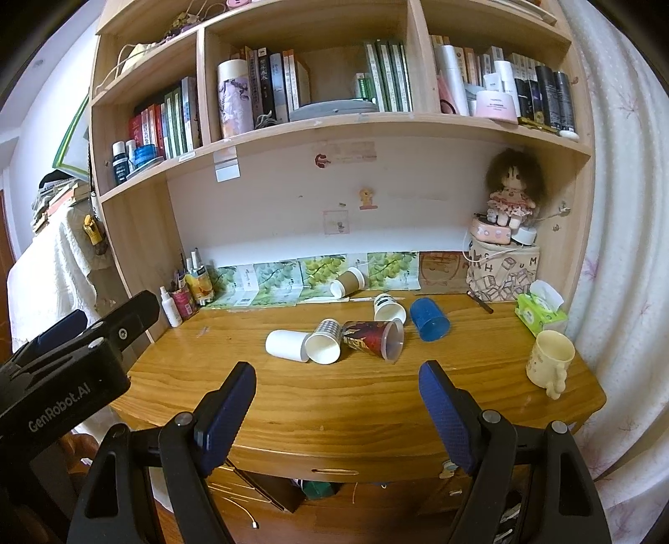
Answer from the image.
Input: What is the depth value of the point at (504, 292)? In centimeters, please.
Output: About 62.4 centimeters.
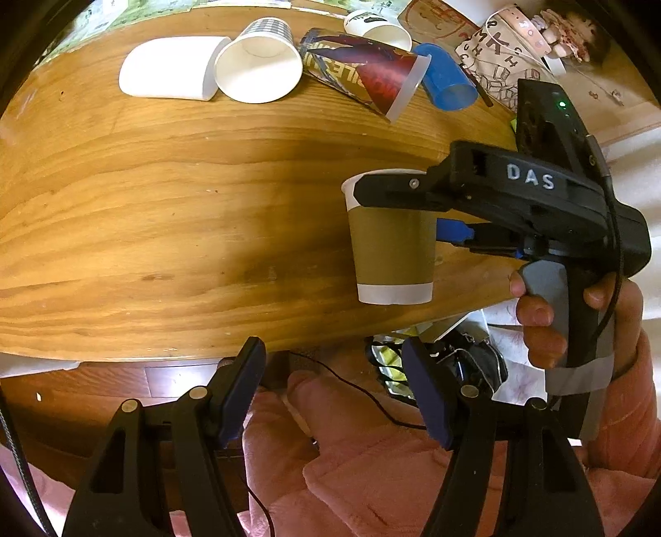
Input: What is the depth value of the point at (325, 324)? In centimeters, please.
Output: About 18.6 centimeters.
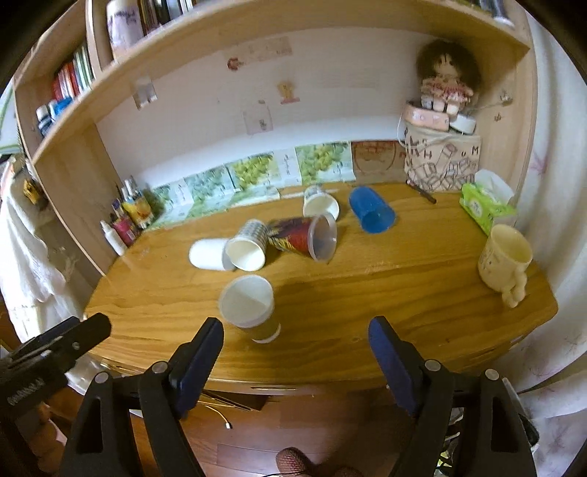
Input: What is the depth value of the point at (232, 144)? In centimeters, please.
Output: About 57.1 centimeters.
